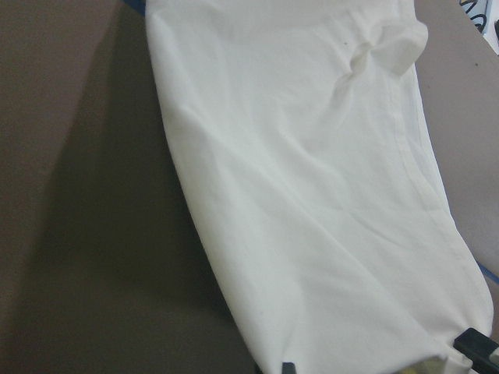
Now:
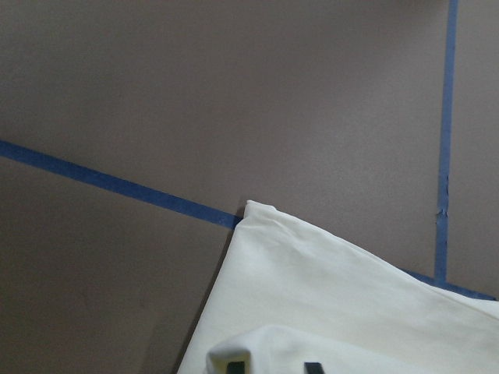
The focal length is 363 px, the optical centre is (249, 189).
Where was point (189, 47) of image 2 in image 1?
out of view
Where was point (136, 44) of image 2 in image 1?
out of view
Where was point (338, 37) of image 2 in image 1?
out of view
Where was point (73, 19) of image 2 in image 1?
out of view
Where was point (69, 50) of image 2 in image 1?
out of view
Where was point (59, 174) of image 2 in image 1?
out of view
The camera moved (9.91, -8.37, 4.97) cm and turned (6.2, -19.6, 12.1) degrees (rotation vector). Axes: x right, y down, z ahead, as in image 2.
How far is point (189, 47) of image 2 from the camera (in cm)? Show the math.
Match in image 1: out of view, so can't triangulate
Depth by eye ≈ 29.1 cm
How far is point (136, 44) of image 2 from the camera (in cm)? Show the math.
Match in image 1: out of view, so can't triangulate
Depth by eye ≈ 28.2 cm
